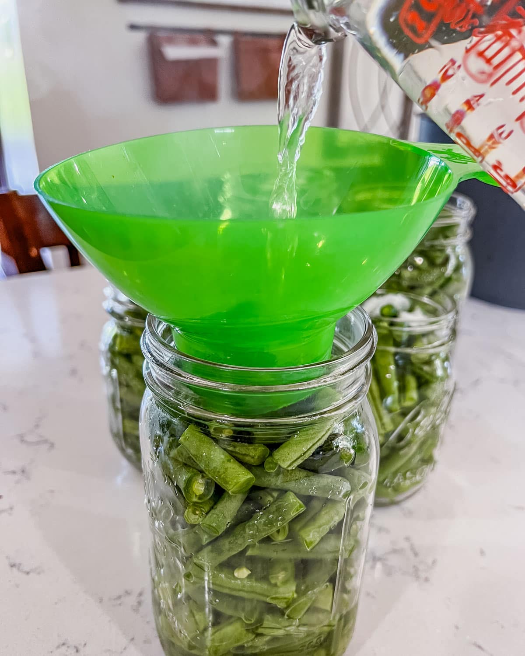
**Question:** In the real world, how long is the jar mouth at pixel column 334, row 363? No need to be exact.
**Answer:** 9 centimeters

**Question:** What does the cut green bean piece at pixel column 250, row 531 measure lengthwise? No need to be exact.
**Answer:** 4 centimeters

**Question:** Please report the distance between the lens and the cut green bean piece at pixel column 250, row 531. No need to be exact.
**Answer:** 32 centimeters

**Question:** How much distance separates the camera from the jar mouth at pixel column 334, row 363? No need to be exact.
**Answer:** 32 centimeters

